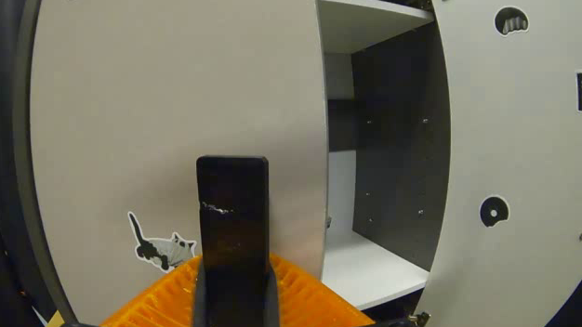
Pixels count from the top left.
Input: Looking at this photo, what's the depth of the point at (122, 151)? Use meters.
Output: Close to 0.176 meters.
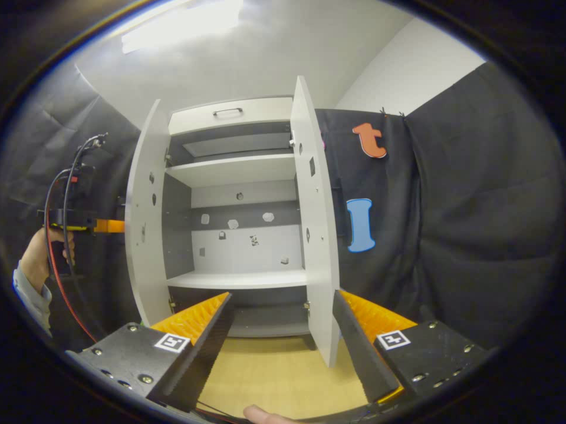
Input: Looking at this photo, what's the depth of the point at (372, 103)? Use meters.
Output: Close to 1.321 meters.
